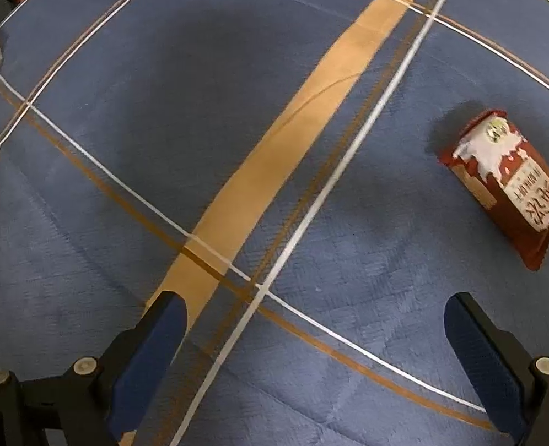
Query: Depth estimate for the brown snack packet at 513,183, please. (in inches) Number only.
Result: 5.5
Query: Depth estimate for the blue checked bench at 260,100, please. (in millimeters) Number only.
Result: 190
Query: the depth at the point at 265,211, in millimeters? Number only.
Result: 171
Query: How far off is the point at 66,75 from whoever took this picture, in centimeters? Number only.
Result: 21.5
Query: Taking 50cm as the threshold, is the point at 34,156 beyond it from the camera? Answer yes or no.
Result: no
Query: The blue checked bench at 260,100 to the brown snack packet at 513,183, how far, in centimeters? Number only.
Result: 14.9
